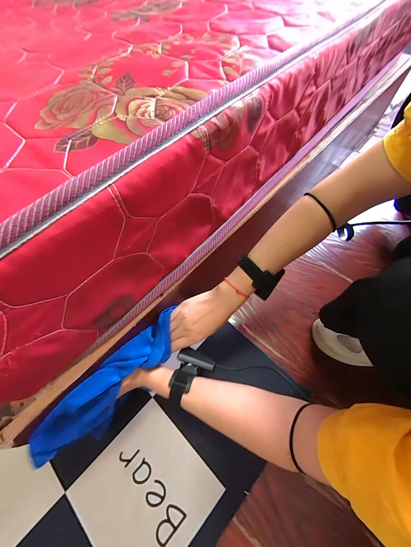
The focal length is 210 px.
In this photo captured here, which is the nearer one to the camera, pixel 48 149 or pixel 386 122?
pixel 48 149

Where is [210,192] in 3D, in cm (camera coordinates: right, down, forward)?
(0.8, -11.9, 30.8)

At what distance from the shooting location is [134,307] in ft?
1.046

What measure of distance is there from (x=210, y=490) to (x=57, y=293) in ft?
1.522

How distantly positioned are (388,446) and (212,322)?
246mm

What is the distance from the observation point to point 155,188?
0.732 feet

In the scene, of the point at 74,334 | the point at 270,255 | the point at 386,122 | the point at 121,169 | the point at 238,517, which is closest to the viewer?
the point at 121,169

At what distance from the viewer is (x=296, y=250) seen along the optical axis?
32.5 cm

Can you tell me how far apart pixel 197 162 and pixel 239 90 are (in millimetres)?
107

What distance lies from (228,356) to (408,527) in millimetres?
393

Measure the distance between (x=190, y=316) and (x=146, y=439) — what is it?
0.990 feet

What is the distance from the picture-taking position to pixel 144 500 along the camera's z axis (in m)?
0.395

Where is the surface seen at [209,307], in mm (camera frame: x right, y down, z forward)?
(8, 59, 365)

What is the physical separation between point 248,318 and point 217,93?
468 mm

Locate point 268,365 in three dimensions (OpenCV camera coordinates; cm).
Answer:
(15.0, 22.1, 50.0)

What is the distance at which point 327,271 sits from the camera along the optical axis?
607 mm

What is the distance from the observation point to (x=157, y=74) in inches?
11.19

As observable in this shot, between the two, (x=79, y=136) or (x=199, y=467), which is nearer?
(x=79, y=136)

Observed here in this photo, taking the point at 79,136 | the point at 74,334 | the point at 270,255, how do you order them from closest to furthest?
the point at 79,136 < the point at 74,334 < the point at 270,255

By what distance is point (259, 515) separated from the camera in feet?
1.245

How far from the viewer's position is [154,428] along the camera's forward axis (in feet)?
1.466

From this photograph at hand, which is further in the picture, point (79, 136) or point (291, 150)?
point (291, 150)

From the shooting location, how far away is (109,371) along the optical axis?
318mm
